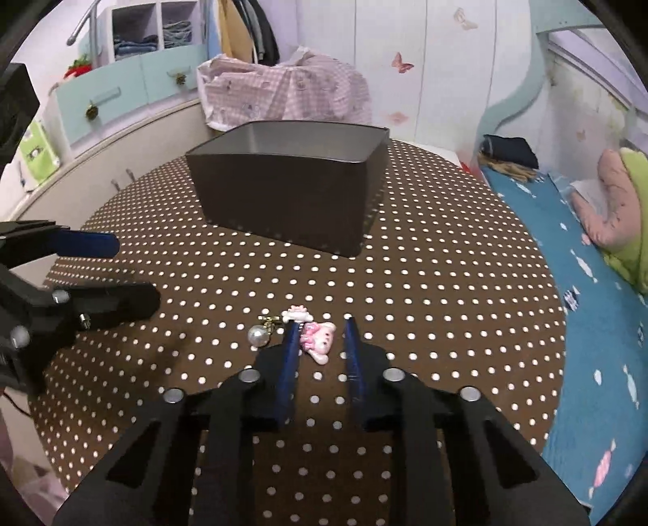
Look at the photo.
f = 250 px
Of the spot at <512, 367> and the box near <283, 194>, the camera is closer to the spot at <512, 367>.
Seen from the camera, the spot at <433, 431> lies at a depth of 5 cm.
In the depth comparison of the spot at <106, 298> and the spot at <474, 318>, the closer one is the spot at <106, 298>.
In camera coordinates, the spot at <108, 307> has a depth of 7 cm.
